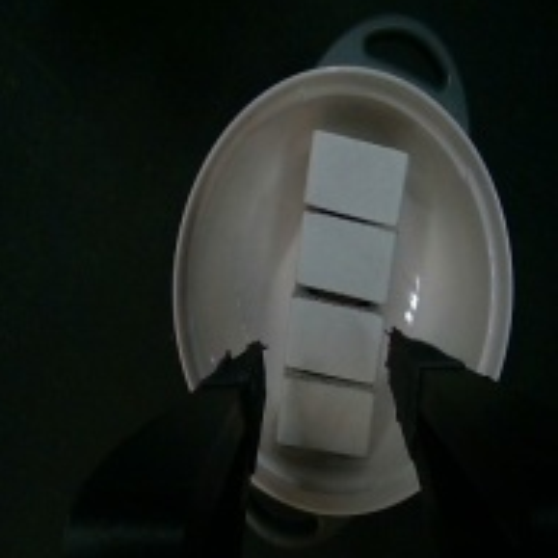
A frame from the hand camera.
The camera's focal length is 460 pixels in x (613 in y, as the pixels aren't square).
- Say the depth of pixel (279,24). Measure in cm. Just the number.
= 20.1
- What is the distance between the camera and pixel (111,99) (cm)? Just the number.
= 20.9
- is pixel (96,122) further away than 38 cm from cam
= No
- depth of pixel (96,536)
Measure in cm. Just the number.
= 7.2
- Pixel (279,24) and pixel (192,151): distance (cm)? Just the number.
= 5.6
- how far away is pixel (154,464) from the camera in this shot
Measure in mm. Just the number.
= 85
